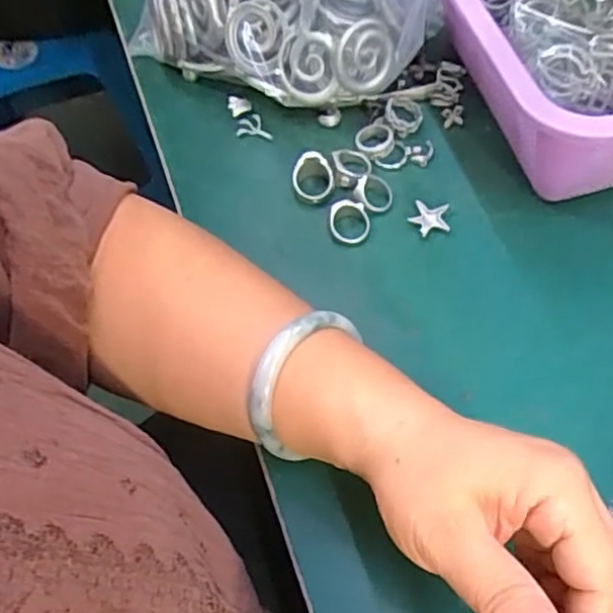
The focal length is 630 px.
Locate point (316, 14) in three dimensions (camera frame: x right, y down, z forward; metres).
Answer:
(0.009, -0.160, 0.402)

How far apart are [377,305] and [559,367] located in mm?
103

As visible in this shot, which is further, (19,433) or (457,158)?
(457,158)

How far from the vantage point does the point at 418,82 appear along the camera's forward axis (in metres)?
0.441

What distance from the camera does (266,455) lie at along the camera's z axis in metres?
0.300

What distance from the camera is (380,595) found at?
0.858 ft

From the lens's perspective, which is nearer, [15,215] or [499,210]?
[15,215]

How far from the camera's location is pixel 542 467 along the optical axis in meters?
0.199

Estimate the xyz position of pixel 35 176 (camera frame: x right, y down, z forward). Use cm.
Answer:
(-10.4, -4.7, 27.8)

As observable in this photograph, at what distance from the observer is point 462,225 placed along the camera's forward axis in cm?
38.0

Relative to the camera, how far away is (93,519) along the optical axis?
19.4 cm

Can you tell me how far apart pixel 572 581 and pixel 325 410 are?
11.0 cm

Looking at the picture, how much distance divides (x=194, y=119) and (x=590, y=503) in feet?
1.146

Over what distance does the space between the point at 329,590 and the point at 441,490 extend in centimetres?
9.8

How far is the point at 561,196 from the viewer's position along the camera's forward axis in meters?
0.370

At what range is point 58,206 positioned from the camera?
0.934 ft

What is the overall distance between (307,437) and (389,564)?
73 millimetres

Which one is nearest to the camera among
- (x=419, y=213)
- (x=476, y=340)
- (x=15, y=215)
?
(x=15, y=215)

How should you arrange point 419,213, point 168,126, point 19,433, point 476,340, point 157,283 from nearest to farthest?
1. point 19,433
2. point 157,283
3. point 476,340
4. point 419,213
5. point 168,126

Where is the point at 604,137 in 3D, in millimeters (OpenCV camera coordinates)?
(140, -77, 301)

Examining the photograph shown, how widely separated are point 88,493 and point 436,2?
0.400m

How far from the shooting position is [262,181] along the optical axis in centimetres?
40.8

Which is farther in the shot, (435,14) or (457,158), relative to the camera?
(435,14)
